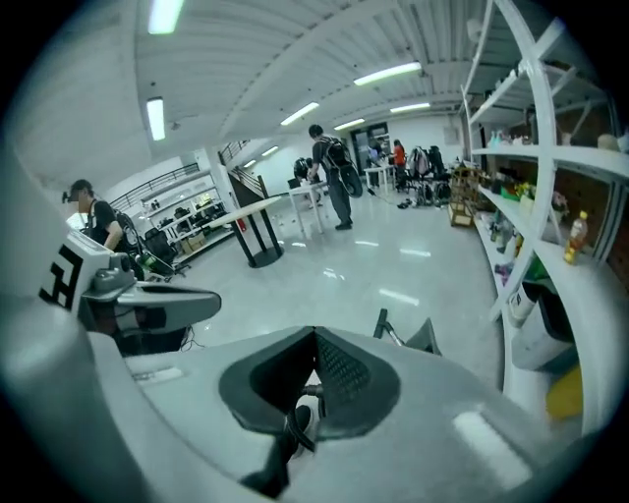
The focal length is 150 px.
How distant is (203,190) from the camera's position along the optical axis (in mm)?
3065

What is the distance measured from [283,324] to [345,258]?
94.9 cm

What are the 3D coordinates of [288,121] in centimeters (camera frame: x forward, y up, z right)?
(298.0, 334.7, -70.7)

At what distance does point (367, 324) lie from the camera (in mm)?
912

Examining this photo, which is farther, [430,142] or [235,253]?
[430,142]

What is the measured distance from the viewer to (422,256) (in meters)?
1.334

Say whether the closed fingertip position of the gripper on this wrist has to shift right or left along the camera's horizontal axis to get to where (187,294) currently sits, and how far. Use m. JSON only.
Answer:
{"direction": "left", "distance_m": 0.131}

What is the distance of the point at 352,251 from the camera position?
1751mm

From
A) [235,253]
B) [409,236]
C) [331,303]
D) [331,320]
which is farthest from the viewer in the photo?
[235,253]

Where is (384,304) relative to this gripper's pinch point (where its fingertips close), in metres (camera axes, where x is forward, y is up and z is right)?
(0.906, -0.320, 0.512)

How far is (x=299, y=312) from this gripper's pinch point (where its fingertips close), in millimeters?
1125

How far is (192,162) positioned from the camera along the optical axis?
5.384 meters

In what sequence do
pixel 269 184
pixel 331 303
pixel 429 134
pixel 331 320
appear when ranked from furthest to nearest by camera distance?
1. pixel 269 184
2. pixel 429 134
3. pixel 331 303
4. pixel 331 320

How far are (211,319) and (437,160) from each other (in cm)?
523.9

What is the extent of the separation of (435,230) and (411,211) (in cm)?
86.4

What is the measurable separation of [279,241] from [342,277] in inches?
61.47

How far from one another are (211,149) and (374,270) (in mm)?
4897

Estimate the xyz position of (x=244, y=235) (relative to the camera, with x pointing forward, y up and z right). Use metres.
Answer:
(3.570, 0.474, -1.851)

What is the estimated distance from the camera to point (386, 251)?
1.558 metres

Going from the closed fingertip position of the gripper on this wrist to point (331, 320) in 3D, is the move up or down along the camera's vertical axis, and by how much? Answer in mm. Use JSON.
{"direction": "down", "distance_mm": 428}

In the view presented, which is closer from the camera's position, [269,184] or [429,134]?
[429,134]

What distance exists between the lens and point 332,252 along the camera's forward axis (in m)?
1.820

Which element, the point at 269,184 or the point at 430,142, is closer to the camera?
the point at 430,142

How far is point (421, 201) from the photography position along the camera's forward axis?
2.525 meters

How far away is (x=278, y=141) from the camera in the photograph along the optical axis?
4407mm

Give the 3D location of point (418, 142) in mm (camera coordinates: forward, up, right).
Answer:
(3795, 3812, 3490)

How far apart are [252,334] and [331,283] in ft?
2.654
